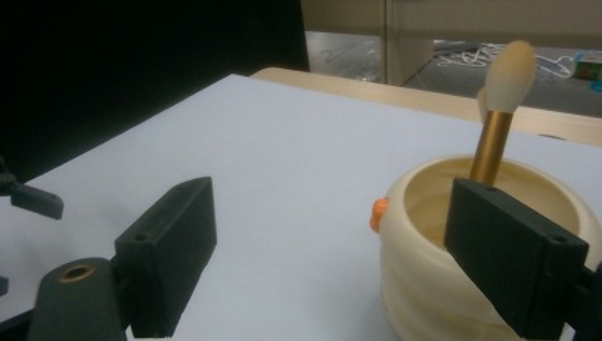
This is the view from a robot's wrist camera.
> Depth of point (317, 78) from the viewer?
Point (317, 78) sits about 62.2 cm away.
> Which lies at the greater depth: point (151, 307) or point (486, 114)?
That's point (486, 114).
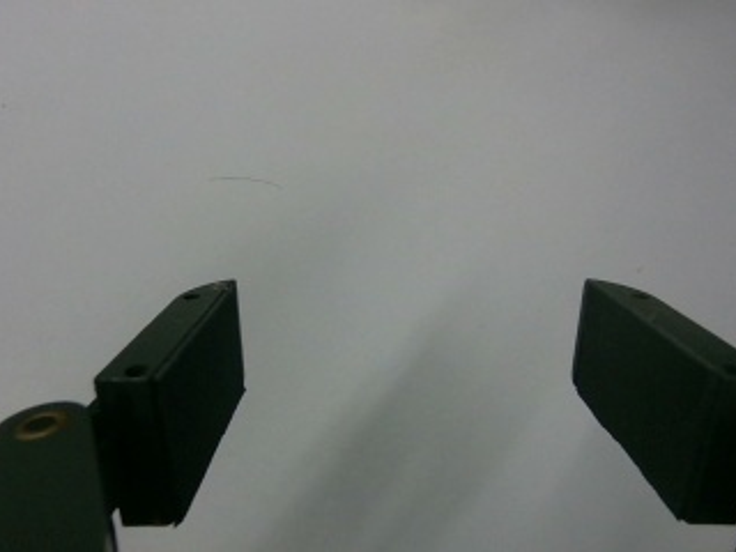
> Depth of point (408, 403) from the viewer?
Point (408, 403) sits about 15.8 cm away.
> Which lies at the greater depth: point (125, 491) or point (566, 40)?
That's point (566, 40).
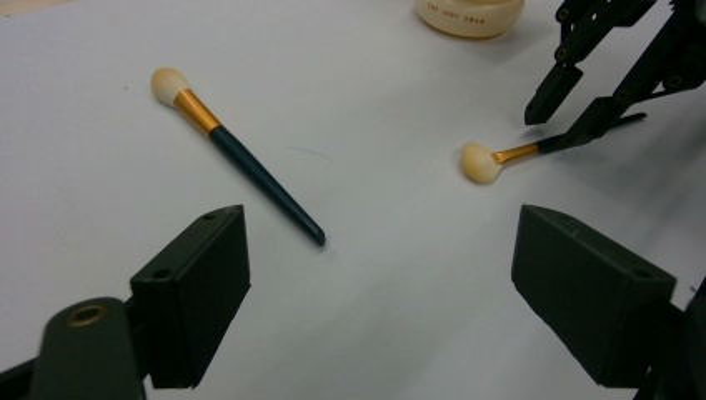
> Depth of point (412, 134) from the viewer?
Point (412, 134) sits about 25.3 cm away.
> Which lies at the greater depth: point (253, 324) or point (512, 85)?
That's point (512, 85).
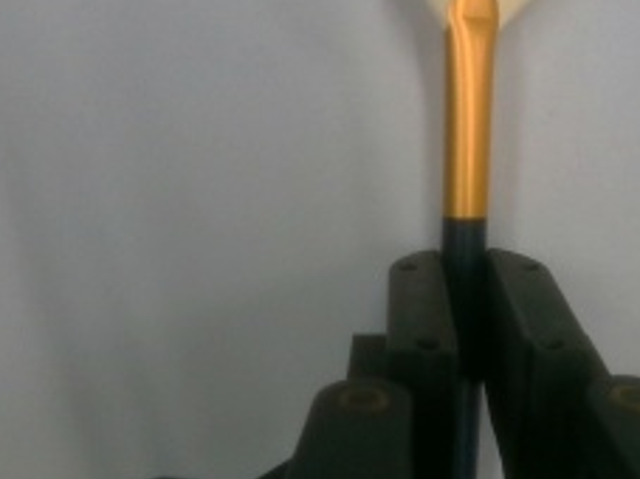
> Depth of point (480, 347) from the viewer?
Point (480, 347) sits about 9.2 cm away.
